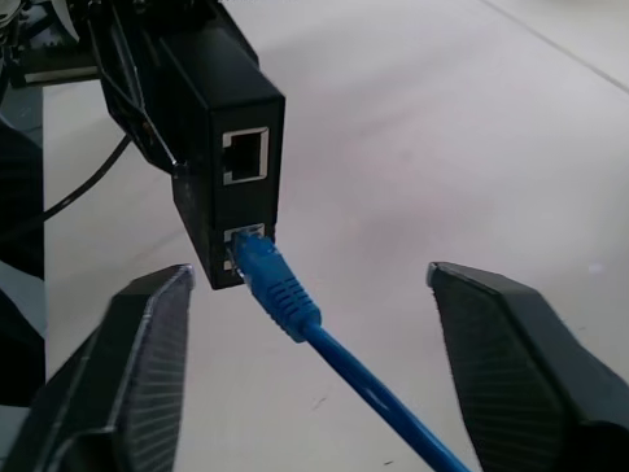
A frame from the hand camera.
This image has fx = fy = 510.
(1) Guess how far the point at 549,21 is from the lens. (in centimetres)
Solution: Maybe 39.7 cm.
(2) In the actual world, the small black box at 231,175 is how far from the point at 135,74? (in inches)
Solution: Around 1.6 in.
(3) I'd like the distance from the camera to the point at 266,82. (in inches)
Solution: Looks like 4.8 in.
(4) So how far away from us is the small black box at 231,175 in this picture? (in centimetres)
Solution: Depth: 12.5 cm.
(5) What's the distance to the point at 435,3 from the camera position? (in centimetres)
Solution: I'd say 44.7 cm.
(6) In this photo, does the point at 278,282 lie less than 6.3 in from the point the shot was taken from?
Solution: Yep
